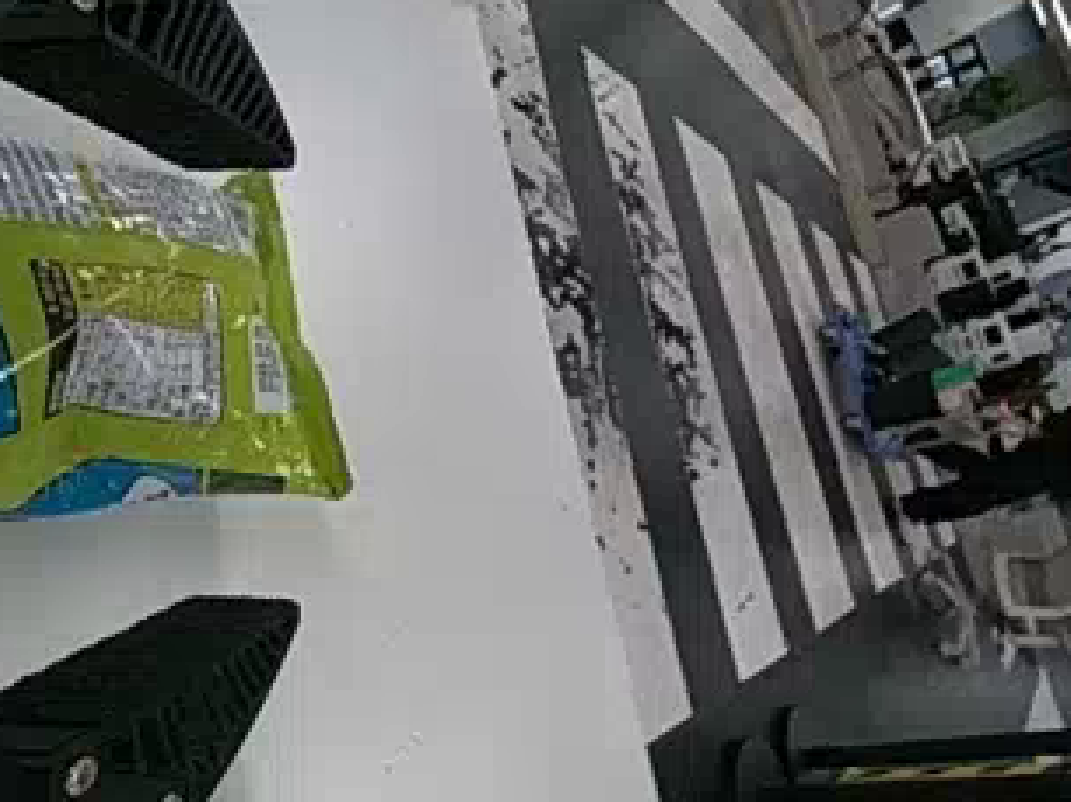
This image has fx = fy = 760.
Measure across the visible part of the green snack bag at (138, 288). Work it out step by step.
True size ≈ 12.9 cm
Edge pixels: (135, 170), (146, 499)
Size in the image = √((146 - 135)² + (499 - 170)²) = 329 px
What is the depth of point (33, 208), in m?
0.258
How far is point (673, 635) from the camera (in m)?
2.054
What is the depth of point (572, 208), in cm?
233.9
